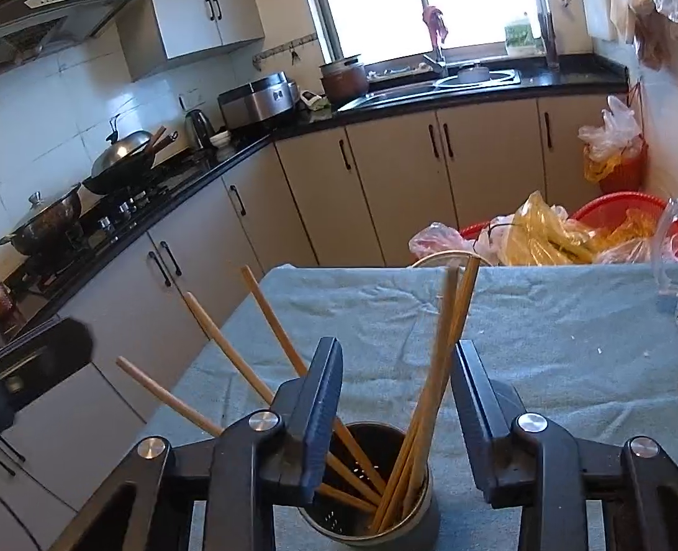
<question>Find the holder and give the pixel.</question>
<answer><388, 542></answer>
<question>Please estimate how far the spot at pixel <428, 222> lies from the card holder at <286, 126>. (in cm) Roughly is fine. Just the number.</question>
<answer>card holder not found</answer>
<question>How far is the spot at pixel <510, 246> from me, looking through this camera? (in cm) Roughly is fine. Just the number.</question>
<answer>73</answer>
